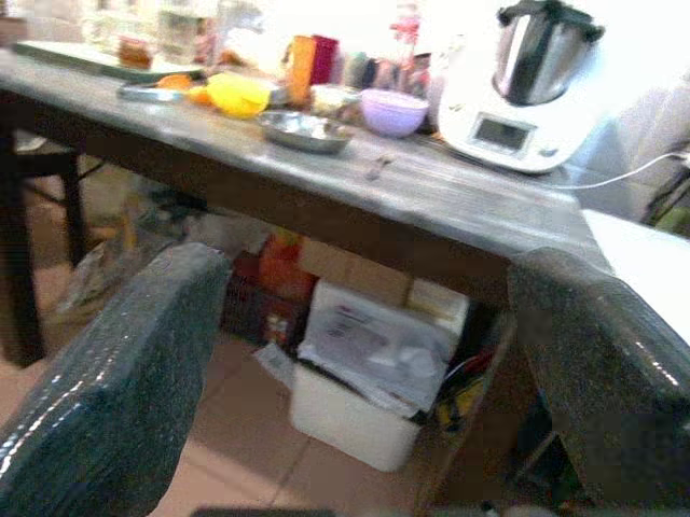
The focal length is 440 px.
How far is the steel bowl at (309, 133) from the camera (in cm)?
66.2
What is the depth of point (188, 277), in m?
0.079
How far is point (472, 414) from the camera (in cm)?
63.1
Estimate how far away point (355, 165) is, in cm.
63.7
